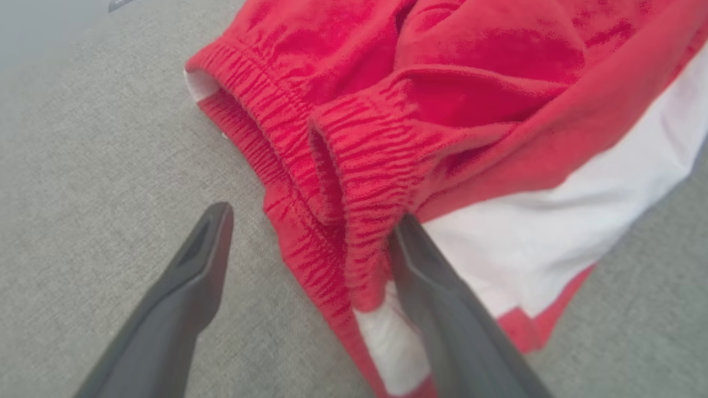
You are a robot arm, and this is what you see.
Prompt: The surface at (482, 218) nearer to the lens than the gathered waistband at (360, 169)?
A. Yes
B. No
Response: B. No

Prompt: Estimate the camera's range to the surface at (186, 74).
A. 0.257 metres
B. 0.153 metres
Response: B. 0.153 metres

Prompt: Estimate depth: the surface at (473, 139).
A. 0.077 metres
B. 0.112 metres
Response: B. 0.112 metres

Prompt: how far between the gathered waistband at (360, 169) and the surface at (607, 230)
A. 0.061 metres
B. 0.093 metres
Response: B. 0.093 metres

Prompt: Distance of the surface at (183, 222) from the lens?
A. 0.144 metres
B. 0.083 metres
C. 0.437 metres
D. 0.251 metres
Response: A. 0.144 metres

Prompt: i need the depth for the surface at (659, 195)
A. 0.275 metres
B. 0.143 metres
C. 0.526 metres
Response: B. 0.143 metres

